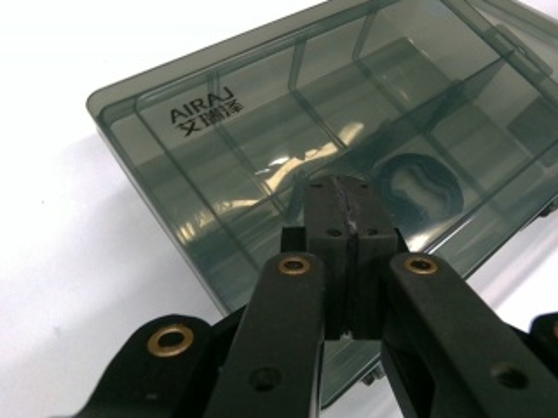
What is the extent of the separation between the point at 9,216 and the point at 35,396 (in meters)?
0.07

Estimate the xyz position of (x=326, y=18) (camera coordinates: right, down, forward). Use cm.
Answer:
(2.4, -9.4, 18.4)

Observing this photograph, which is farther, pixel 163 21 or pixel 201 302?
pixel 163 21

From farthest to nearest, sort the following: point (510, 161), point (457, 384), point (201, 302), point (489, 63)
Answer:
1. point (510, 161)
2. point (489, 63)
3. point (201, 302)
4. point (457, 384)

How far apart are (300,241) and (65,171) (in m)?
0.13

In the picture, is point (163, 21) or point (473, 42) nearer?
point (473, 42)

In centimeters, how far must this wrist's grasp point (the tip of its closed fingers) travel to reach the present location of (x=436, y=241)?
9.1

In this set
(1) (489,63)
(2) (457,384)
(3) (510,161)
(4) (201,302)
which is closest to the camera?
(2) (457,384)

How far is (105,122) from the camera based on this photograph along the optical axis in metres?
0.15

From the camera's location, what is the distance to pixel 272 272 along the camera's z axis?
0.249 feet

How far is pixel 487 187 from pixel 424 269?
0.15 m

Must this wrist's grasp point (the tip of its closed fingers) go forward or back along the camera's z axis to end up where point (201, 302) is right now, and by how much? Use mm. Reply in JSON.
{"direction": "forward", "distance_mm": 50}

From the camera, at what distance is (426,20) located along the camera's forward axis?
22.0 cm

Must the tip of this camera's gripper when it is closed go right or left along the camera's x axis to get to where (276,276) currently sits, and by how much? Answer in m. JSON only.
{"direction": "left", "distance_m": 0.020}

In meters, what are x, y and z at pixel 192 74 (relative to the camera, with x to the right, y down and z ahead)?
(-0.036, -0.057, 0.162)

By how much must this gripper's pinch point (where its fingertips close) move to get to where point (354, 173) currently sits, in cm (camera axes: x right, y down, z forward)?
(2.0, -2.0, 8.3)

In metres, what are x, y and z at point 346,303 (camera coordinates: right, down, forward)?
(0.016, 0.023, 0.089)

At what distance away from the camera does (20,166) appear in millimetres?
179

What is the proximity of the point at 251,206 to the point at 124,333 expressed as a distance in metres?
0.07

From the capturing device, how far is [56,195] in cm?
17.5

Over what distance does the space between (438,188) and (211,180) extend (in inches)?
4.58

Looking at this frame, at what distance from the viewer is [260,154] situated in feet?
0.63

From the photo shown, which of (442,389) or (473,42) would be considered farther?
(473,42)

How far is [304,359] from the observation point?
0.05m

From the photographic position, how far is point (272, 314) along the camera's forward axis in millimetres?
64

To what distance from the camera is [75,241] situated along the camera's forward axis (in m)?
0.17

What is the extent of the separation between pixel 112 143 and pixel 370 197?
0.334 ft
